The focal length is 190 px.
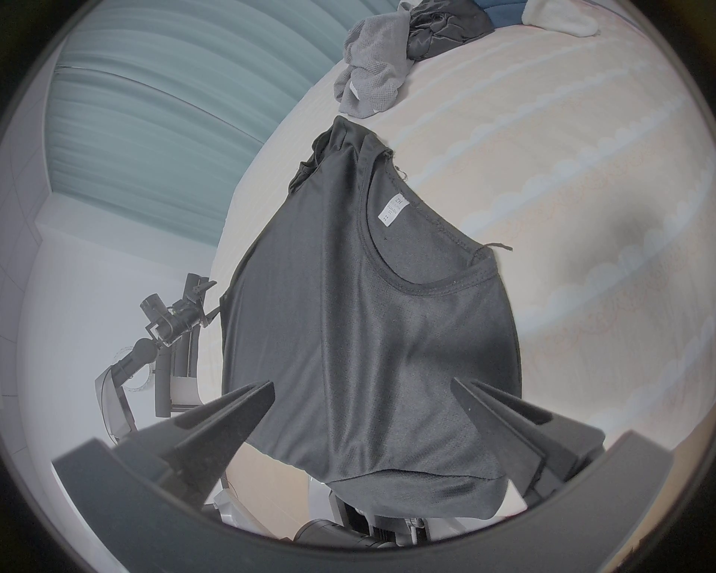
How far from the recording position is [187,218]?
1.661 metres

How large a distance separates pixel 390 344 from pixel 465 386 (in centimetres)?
7.5

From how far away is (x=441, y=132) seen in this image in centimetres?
15.6

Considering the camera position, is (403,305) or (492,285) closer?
(492,285)

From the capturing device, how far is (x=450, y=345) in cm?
11.8

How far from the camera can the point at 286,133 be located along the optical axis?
0.616 meters

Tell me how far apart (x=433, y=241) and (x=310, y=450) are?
251mm

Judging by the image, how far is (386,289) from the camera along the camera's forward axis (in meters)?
0.162

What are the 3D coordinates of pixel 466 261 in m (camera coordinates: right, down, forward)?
(0.076, -0.017, 0.123)

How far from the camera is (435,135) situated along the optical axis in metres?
0.160

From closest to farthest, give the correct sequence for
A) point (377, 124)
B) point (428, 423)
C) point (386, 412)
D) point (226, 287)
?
point (428, 423)
point (386, 412)
point (377, 124)
point (226, 287)

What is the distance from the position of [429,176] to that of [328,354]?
0.192 metres

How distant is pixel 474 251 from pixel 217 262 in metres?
1.054

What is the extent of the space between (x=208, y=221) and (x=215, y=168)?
2.510 ft

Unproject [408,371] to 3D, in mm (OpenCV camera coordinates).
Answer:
(38, 62, 133)

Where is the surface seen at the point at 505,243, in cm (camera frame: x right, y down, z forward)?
(9.9, -2.9, 10.7)

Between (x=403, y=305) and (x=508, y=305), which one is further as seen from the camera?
(x=403, y=305)

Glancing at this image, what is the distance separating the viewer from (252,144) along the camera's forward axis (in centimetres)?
117.9

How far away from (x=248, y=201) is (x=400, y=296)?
77.9cm

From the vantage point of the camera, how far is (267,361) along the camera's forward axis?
0.269 m

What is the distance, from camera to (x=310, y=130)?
0.419m

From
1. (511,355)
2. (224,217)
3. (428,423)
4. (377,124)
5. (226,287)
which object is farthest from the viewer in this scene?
(224,217)

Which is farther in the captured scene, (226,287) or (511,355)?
(226,287)
